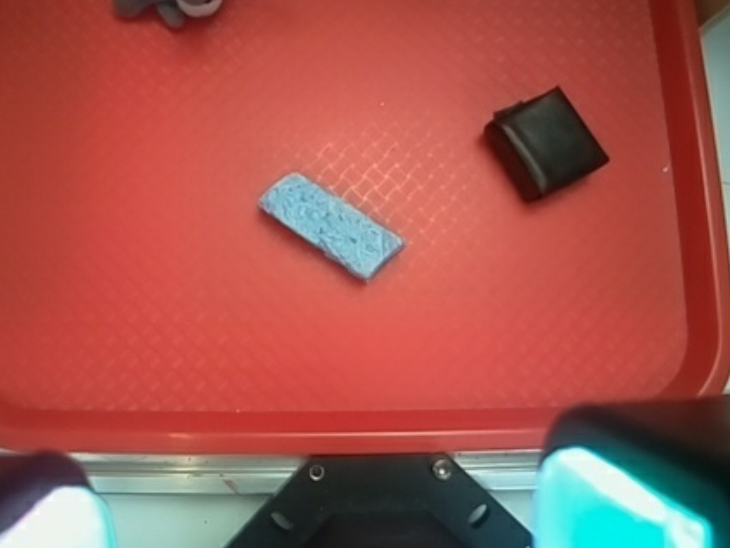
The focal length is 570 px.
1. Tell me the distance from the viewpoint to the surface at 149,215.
29.3 centimetres
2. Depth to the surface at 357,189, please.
30.3 centimetres
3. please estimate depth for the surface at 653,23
33.3 centimetres
